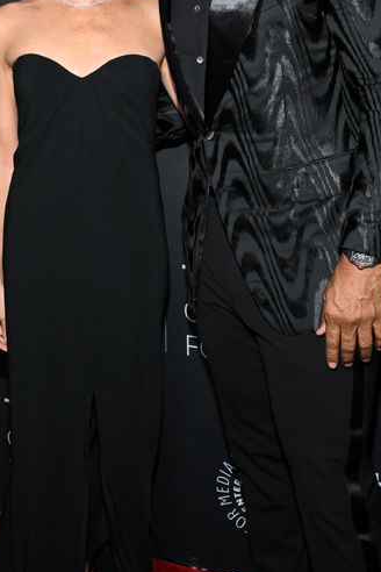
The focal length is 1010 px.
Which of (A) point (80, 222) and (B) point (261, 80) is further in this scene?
(A) point (80, 222)

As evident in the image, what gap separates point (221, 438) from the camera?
278cm

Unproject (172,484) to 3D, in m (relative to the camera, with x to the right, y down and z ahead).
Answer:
(-0.05, 0.57, 2.88)

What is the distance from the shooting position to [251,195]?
1.95 m

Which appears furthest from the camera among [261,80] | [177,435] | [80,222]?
[177,435]

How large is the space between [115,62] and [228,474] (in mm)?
1215

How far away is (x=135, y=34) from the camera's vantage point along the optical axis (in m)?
2.23

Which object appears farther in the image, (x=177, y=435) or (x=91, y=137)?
(x=177, y=435)

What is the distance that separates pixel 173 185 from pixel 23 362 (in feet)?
2.17

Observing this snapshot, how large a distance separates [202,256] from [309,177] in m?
0.32

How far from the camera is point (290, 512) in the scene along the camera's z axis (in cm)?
230

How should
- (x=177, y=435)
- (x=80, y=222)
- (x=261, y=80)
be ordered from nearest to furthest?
(x=261, y=80)
(x=80, y=222)
(x=177, y=435)

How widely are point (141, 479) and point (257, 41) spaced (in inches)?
42.8

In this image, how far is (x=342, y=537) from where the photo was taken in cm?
195

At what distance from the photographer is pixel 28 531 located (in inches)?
92.8

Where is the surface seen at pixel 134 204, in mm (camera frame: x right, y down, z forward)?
(-126, -183, 2245)

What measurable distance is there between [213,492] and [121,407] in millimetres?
623

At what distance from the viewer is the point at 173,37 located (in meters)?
2.06

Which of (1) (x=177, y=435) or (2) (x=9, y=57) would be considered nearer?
(2) (x=9, y=57)

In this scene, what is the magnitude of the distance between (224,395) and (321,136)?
663mm

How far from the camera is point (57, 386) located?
7.56ft

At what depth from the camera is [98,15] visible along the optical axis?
7.33ft

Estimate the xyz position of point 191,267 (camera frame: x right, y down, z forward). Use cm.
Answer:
(0, -4, 215)
